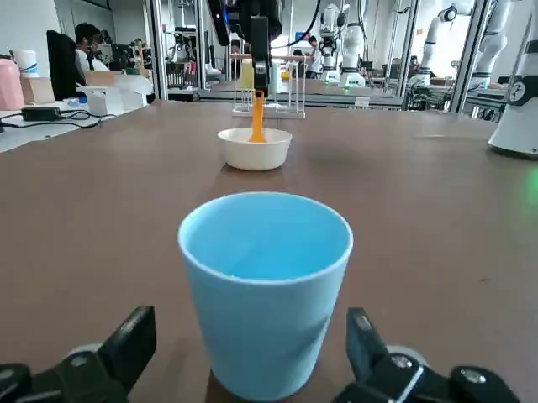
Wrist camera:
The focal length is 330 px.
how much up/down does the arm need to go, in the gripper frame, to face the light-blue cup straight on
Answer in cm. Use signs: + is down. Answer: -2.8
How far should you strafe to line up with the light-blue cup (cm)? Positive means left. Answer: -0.7
